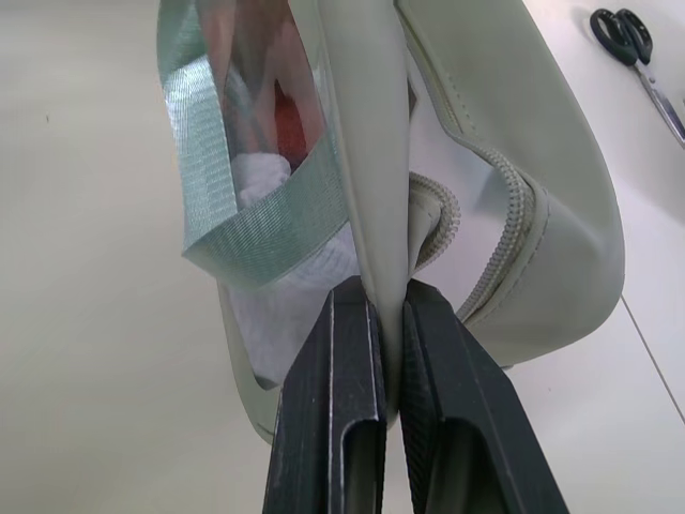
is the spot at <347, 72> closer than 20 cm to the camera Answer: yes
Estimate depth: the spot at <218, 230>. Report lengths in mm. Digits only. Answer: 132
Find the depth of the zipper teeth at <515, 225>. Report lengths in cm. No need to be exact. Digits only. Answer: 9
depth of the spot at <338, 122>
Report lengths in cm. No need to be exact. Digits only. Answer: 8
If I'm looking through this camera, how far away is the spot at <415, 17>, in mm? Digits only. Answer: 125
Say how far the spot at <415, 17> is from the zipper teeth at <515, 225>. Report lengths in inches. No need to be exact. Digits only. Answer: 3
